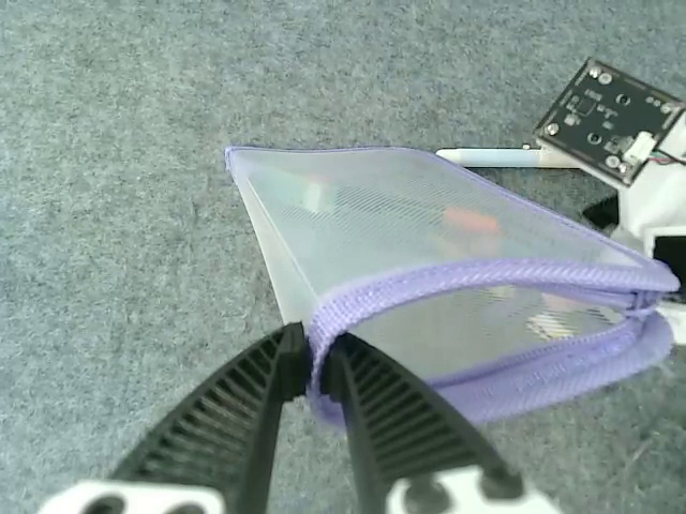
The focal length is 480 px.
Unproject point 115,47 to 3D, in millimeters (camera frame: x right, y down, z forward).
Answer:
(-142, -133, 306)

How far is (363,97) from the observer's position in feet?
1.077

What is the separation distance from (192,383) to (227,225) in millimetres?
97

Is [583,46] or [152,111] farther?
[583,46]

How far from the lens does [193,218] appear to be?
297 mm

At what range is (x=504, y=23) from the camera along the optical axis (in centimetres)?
35.5

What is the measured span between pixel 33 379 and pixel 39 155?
0.428ft

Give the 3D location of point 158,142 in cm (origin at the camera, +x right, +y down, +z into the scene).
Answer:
(-11.3, -7.1, 30.1)

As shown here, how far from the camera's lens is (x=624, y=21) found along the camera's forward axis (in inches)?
14.66

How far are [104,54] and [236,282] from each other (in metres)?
0.166

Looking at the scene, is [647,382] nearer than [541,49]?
Yes

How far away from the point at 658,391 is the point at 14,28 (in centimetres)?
47.9

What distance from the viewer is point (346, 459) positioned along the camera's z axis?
289 millimetres

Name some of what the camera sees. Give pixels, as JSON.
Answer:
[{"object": "pouch", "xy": [428, 256]}]

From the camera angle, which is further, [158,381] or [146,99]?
[146,99]

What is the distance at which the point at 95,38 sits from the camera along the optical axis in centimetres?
30.5

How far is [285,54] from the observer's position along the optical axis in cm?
32.4

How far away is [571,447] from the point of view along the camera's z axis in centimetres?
31.2
